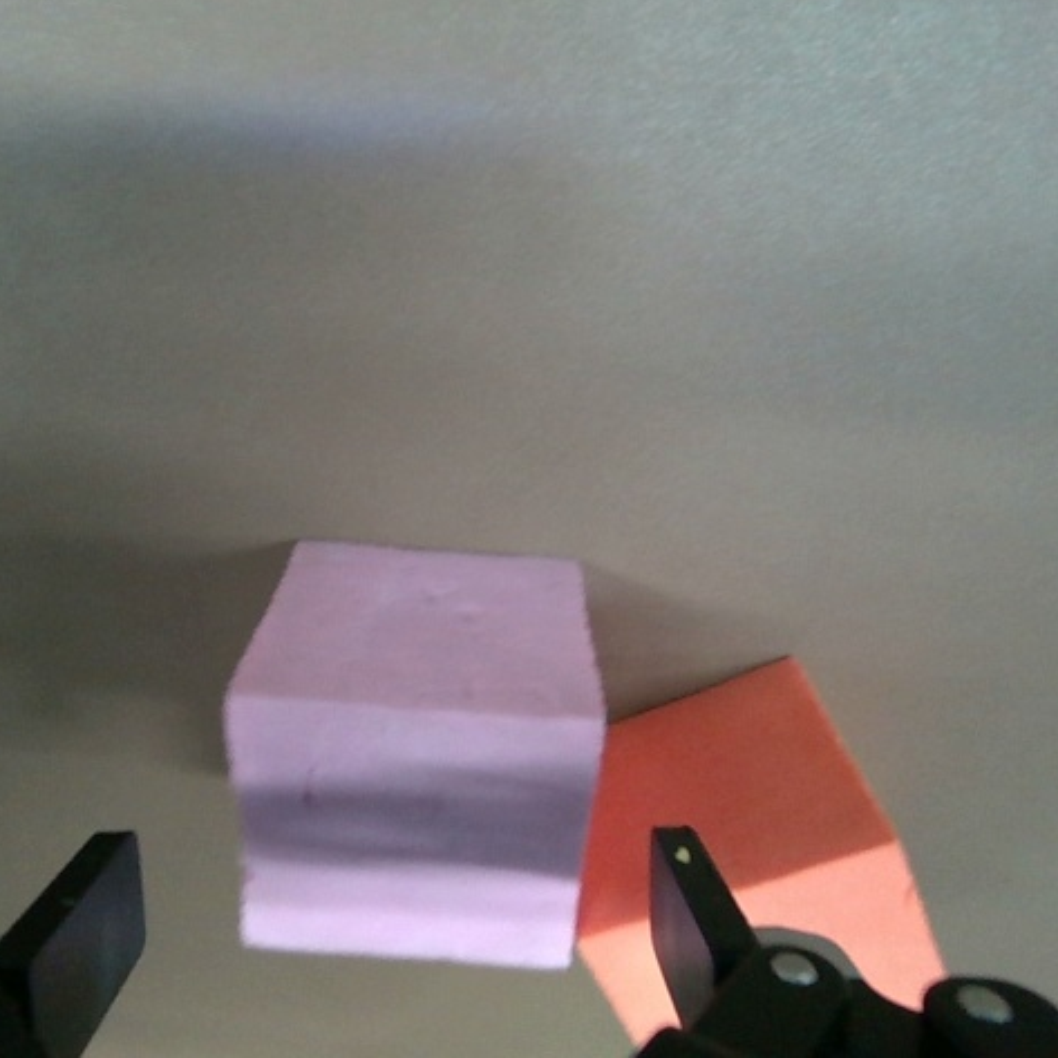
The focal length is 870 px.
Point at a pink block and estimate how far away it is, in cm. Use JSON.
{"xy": [417, 698], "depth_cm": 14.3}
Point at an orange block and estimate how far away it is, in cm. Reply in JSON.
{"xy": [745, 766], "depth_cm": 17.8}
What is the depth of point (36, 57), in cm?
15.3
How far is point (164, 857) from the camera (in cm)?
23.1
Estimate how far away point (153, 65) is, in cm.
15.3
